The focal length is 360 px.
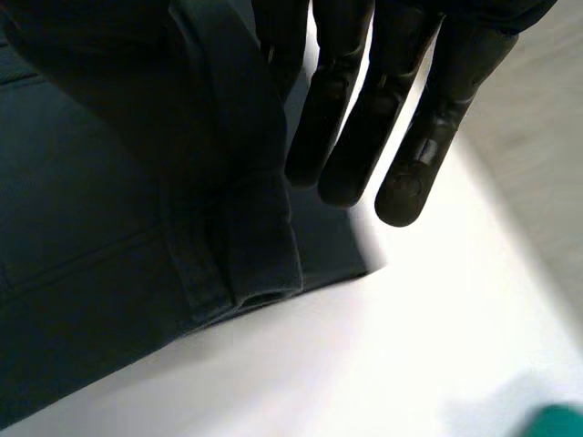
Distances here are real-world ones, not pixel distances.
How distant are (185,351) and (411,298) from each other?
0.720 feet

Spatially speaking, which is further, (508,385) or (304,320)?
(508,385)

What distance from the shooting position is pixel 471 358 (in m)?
0.347

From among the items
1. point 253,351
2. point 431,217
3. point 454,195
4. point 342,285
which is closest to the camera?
point 253,351

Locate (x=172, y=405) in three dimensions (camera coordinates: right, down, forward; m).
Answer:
(-0.058, 0.096, 0.179)

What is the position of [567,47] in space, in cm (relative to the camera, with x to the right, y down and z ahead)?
(38.9, -23.5, 49.7)

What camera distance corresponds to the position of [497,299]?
0.438m

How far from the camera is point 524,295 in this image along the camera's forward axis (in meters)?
0.497

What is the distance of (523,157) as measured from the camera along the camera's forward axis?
1.823ft

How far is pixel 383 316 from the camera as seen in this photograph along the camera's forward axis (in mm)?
299

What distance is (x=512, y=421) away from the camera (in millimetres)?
340

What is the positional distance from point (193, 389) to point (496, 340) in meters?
0.347

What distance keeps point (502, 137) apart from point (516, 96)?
6.3 centimetres

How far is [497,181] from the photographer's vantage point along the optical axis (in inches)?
23.13

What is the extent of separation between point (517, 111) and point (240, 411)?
58.5 cm

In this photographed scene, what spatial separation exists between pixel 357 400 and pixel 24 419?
190 mm

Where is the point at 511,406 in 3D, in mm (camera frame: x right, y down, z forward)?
(220, 189, 351)

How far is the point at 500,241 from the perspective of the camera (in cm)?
53.4

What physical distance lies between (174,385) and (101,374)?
3.6 cm

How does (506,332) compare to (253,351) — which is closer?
(253,351)

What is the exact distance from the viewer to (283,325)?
23.9cm

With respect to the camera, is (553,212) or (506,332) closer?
(506,332)

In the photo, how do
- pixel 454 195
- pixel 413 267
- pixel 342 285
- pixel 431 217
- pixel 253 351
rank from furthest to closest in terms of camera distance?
pixel 454 195 → pixel 431 217 → pixel 413 267 → pixel 342 285 → pixel 253 351
